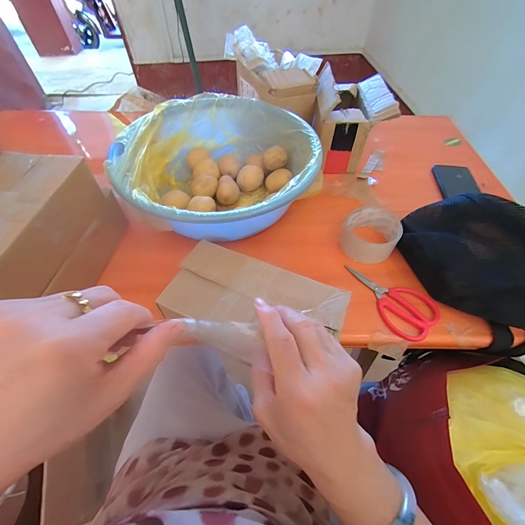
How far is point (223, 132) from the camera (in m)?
0.425
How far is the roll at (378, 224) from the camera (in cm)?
45.4
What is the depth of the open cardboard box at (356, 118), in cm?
57.0
